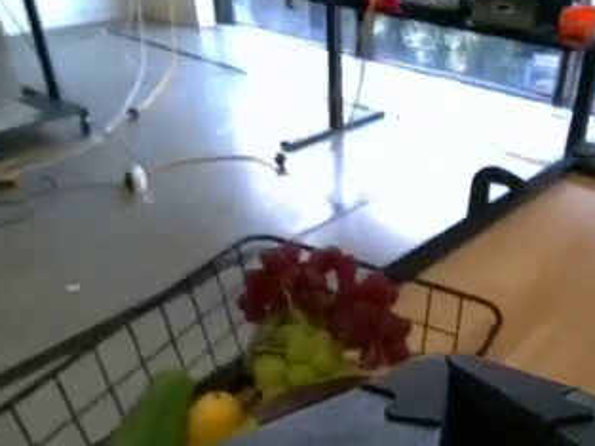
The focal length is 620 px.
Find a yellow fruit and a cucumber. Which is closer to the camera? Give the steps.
Yellow fruit: pixel (217, 412), depth ≈ 40.6 cm
Cucumber: pixel (145, 445), depth ≈ 35.8 cm
Comparison: 35.8 < 40.6
Closer to the camera: cucumber
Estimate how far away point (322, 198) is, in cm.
277.8
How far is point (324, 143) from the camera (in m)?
3.319
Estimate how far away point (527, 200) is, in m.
0.847
